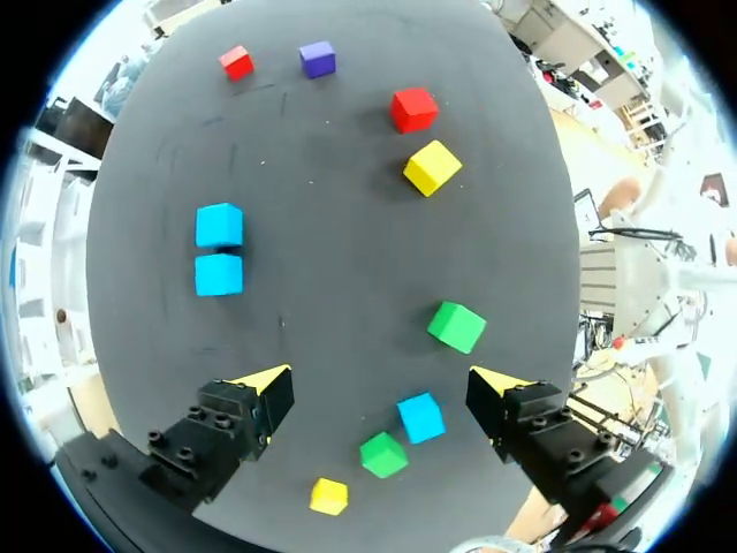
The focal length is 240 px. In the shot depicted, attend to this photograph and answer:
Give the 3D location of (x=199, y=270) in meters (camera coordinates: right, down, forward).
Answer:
(-0.137, -0.009, 0.148)

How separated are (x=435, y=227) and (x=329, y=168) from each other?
103mm

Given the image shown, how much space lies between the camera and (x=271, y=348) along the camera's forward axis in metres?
0.185

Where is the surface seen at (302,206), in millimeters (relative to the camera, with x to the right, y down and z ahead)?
(-63, -61, 185)

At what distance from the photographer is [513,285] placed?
209 millimetres

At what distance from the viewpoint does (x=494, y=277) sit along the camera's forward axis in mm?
206

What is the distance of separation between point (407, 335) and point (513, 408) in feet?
0.451

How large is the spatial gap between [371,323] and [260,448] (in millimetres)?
137

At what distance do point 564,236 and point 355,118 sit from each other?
260 mm

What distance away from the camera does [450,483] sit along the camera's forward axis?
8.18 inches

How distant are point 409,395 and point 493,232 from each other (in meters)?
0.168

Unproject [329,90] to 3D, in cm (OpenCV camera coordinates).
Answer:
(-5.0, -19.2, 18.4)

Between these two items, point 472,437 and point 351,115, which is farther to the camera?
point 472,437

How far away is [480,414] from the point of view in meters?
0.084

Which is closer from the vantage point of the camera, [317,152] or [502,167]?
[317,152]

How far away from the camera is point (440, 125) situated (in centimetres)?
19.8

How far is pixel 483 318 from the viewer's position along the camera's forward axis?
0.675 ft

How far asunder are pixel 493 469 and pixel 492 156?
0.370 meters

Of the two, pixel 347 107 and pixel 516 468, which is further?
pixel 516 468

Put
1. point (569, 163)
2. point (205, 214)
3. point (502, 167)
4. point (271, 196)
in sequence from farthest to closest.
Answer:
point (569, 163) → point (502, 167) → point (271, 196) → point (205, 214)

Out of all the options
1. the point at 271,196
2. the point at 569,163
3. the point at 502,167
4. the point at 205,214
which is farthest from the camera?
the point at 569,163

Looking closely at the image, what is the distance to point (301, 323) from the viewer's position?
0.615 feet

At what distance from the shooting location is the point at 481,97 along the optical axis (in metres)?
0.203
